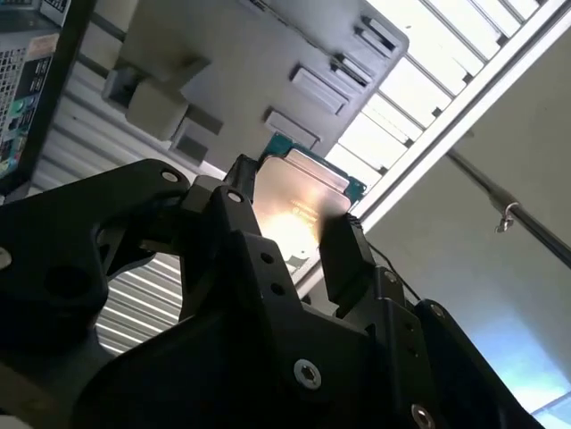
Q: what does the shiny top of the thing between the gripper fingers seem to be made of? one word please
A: metal
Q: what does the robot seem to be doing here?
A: picking up or placing a cpu
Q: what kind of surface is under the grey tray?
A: a light slatted rack
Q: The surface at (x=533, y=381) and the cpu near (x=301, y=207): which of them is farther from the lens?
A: the surface at (x=533, y=381)
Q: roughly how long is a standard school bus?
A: a full-size school bus is usually about 35 to 40 feet (11 to 12 metres) long.
